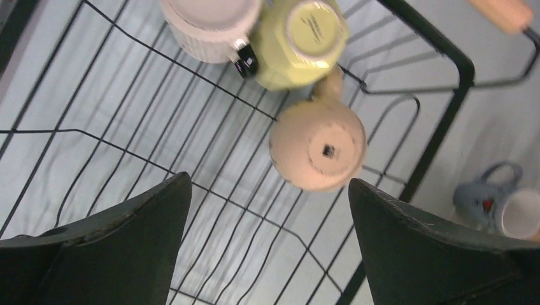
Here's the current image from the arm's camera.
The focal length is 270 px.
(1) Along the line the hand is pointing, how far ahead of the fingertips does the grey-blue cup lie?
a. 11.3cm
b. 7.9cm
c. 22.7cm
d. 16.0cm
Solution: a
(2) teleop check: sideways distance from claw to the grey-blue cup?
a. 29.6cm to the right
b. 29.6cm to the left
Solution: a
